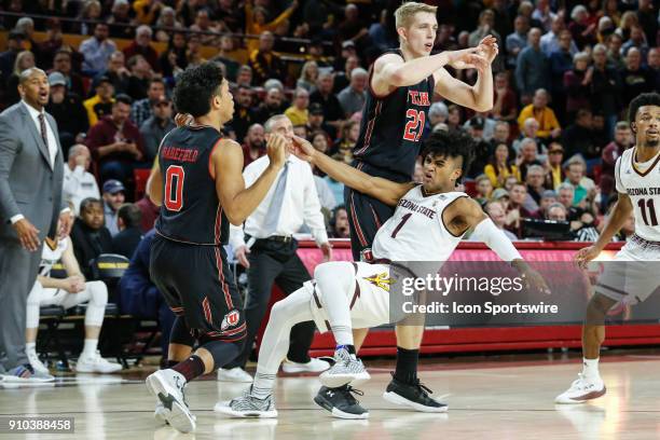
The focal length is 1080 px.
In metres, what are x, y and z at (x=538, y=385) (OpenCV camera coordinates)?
(1.63, 1.29, 8.42)

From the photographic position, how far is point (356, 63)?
17328 millimetres

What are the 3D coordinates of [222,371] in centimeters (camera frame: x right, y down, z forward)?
(-91, 128, 909)

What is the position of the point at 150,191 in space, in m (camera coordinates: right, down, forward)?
(-1.06, -0.17, 6.39)

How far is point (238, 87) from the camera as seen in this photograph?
15.3m

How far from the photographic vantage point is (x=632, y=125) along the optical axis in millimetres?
7559

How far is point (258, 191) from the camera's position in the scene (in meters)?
5.72

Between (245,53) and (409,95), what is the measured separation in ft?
42.3

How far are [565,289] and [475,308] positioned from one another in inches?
38.7

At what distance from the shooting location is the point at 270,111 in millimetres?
15094

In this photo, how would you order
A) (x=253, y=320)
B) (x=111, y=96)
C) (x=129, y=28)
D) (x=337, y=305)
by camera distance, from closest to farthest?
(x=337, y=305) < (x=253, y=320) < (x=111, y=96) < (x=129, y=28)

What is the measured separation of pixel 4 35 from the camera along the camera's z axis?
1653cm

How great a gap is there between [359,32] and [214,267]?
14278 millimetres

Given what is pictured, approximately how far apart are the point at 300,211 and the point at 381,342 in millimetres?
1894

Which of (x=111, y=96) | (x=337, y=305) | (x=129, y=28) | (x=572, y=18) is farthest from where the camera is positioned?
(x=572, y=18)

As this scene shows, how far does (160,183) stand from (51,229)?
307 cm

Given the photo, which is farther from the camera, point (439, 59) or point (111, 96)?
point (111, 96)

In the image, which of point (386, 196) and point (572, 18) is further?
point (572, 18)

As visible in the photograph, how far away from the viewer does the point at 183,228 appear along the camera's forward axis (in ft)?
19.4

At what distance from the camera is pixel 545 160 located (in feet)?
51.6

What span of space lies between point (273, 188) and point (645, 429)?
470 centimetres

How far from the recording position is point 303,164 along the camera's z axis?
989 centimetres

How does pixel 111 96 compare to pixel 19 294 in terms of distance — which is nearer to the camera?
pixel 19 294
